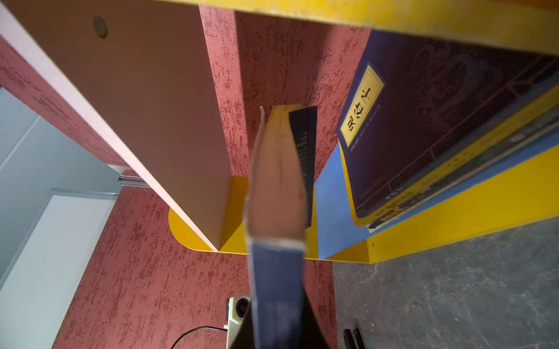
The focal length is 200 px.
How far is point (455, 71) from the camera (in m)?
0.120
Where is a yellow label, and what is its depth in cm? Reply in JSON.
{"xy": [371, 85], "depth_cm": 20.0}
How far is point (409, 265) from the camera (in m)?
0.384
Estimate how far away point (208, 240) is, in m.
0.376
